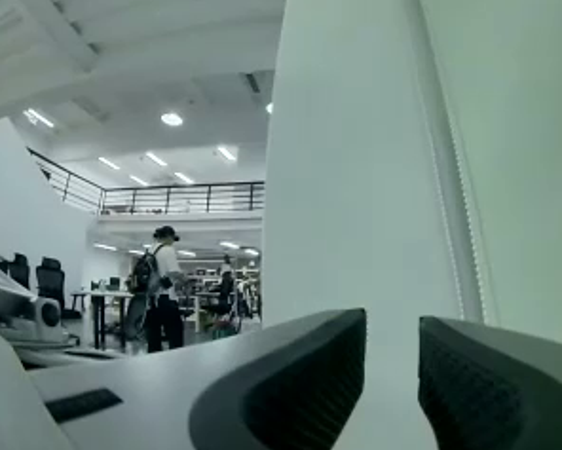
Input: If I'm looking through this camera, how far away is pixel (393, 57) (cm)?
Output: 31.1 cm
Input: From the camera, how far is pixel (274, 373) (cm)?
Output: 6.8 cm
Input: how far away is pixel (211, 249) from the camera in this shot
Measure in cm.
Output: 418.6 cm
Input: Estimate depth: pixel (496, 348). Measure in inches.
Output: 2.5 in
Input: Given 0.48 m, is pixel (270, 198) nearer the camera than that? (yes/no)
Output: Yes
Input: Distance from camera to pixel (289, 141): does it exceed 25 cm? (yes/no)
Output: Yes
